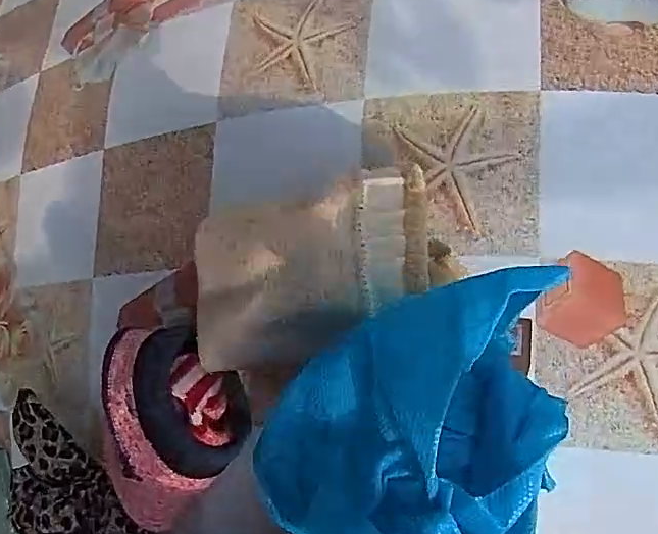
How far away from the viewer does the spot at pixel <433, 337> sit?
A) 24.2 cm
B) 40.6 cm
C) 14.4 cm
C
What's the depth to the spot at pixel <589, 471>?
A) 18.6 cm
B) 26.6 cm
A
Could you estimate how far the spot at pixel <129, 71> is from the camera?
A) 29.7 cm
B) 14.5 cm
A
Report the depth value at the spot at pixel <261, 283>.
A) 38.2 cm
B) 18.4 cm
B
Nearer to camera: the spot at pixel <399, 322>, or the spot at pixel <255, 70>?
A) the spot at pixel <399, 322>
B) the spot at pixel <255, 70>
A
